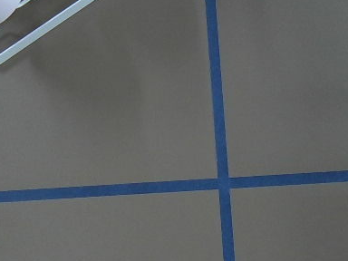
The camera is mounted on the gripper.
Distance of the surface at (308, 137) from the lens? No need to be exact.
Around 37 cm.
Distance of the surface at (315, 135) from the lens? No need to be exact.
Around 37 cm.
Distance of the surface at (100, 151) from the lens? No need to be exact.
Around 38 cm.
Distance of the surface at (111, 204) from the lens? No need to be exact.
Around 37 cm.
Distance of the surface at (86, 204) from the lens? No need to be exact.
Around 37 cm.
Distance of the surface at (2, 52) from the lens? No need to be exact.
Around 39 cm.
